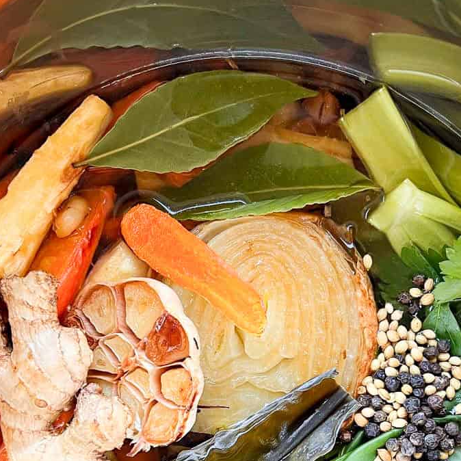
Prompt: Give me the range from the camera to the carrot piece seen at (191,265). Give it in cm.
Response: About 39.7 cm.

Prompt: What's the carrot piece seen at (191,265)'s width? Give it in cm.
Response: About 1.7 cm.

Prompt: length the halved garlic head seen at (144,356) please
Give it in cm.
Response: About 5.6 cm.

